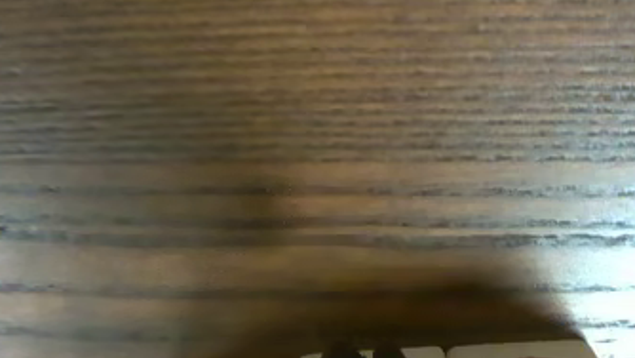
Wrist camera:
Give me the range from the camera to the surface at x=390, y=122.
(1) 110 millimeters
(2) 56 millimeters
(1) 110 millimeters
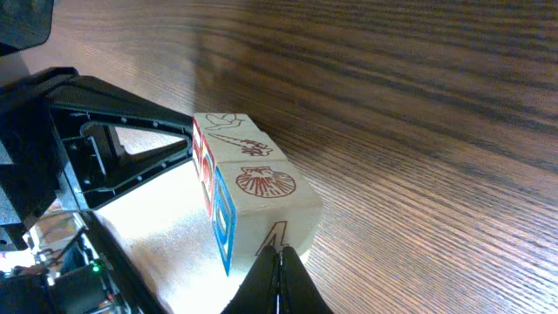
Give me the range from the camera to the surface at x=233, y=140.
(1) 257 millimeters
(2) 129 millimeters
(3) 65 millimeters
(2) 129 millimeters
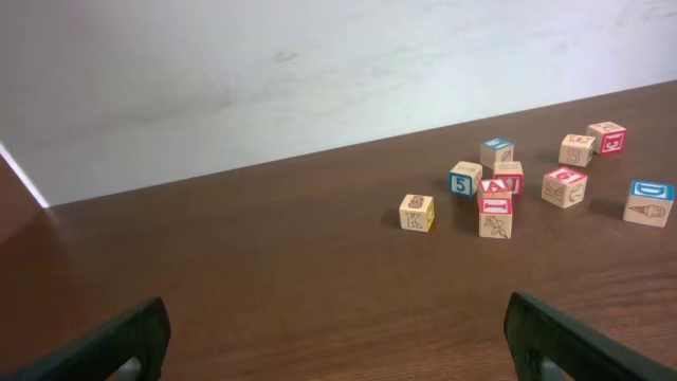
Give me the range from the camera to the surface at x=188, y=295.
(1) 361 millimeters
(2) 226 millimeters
(1) 361 millimeters
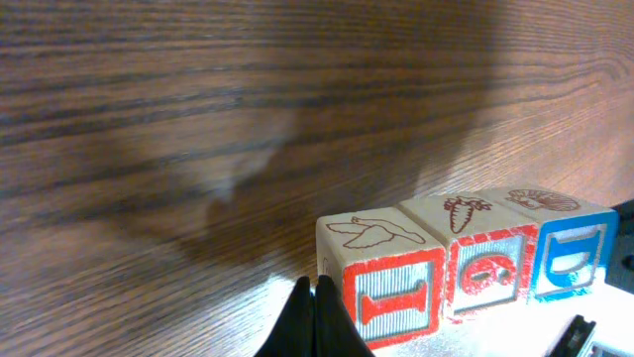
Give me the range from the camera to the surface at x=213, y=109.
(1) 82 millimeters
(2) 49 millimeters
(1) 82 millimeters
